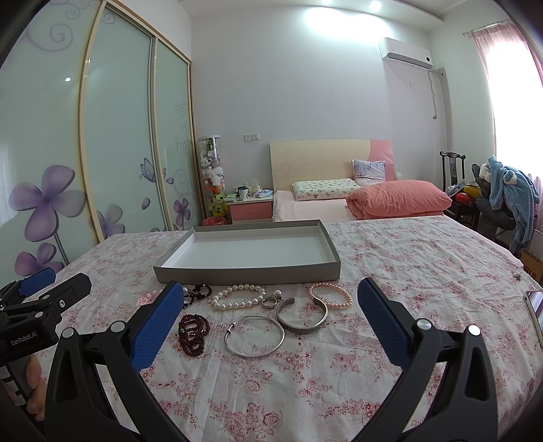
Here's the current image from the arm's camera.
What's farther from the viewpoint: the silver cuff near [302, 315] or the pink nightstand near [251, 209]? Tell me briefly.
I'd go with the pink nightstand.
Given the cloth-covered table near [424, 265] and pixel [302, 152], return the one closer to the camera. Tell me briefly.
The cloth-covered table near [424, 265] sits closer.
Of the shallow grey box near [248, 270] and pixel [251, 162], which sits deeper in the scene? Tell me briefly.
pixel [251, 162]
Is pixel [204, 310] at a shallower depth than pixel [157, 277]?
yep
Would you say pixel [286, 103] or pixel [171, 63] is farther from the camera? Tell me briefly.
The more distant is pixel [286, 103].
What's the distance to pixel [114, 308] from the camera position? Round it. Tell me briefly.
I'd estimate 26cm.
How long would a straight line from pixel [114, 308] to the pink nightstand near [251, 209] be? Round it. Tell me briefly.
Straight line: 191cm.
The cloth-covered table near [424, 265] and the shallow grey box near [248, 270]: distance? Round it. Tell me briefly.
The distance is about 32cm.
